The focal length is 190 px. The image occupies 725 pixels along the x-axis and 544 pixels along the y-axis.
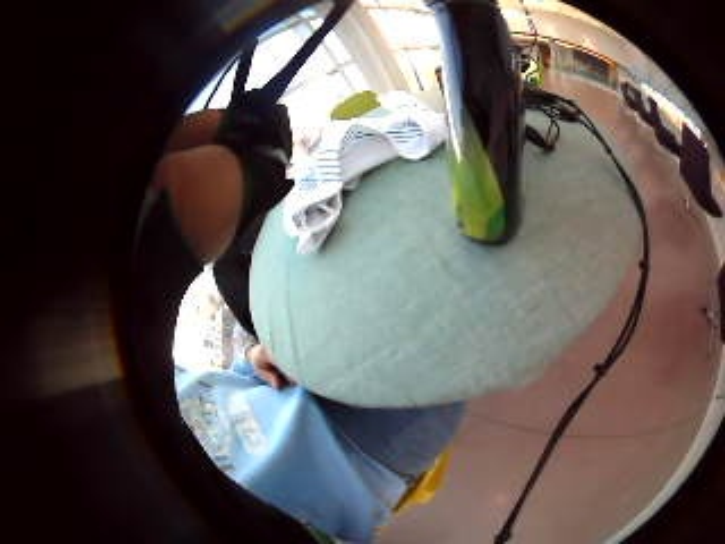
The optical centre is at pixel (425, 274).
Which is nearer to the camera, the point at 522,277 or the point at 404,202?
the point at 522,277

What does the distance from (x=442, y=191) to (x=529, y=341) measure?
0.165 m

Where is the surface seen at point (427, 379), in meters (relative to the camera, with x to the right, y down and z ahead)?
(0.002, 0.090, 0.143)

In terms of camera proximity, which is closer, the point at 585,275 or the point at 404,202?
the point at 585,275

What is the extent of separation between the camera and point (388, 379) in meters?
0.156

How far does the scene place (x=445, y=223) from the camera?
0.576 feet

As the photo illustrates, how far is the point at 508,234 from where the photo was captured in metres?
0.148

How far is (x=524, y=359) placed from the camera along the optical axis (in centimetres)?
11.8

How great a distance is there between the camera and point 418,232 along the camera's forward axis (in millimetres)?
185

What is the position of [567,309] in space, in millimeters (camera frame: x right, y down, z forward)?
(109, 27, 113)

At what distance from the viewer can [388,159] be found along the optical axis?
241 millimetres

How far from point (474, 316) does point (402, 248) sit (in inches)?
3.86

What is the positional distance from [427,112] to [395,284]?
9.24 inches

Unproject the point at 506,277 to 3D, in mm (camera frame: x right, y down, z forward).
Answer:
(65, 3, 140)

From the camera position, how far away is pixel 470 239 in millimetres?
161

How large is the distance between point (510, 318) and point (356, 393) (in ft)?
0.562

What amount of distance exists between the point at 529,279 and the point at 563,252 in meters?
0.039

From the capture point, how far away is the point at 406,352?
0.514 feet

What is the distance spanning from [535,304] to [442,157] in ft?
0.641

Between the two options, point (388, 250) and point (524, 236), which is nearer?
point (524, 236)

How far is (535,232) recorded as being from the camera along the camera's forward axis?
0.452 feet
